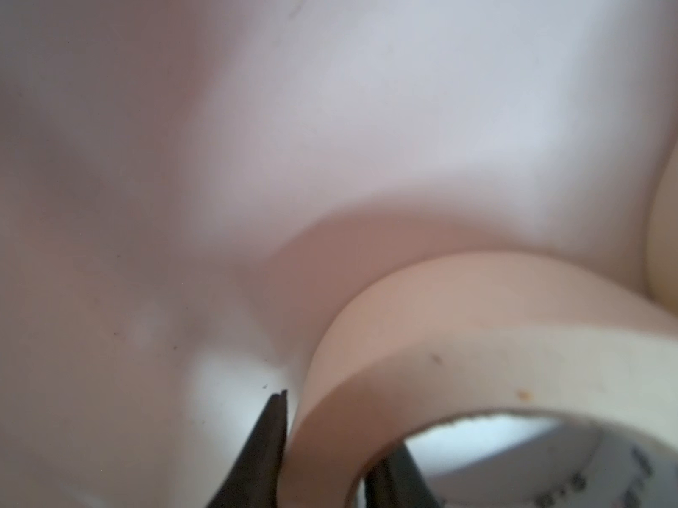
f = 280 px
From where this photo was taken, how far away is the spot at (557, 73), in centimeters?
6.1 centimeters
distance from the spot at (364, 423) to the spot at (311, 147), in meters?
0.064 meters
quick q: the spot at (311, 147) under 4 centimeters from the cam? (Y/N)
N
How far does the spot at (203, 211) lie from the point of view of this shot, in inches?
3.6 inches
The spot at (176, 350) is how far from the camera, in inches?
4.3 inches
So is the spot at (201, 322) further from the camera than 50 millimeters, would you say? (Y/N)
Y
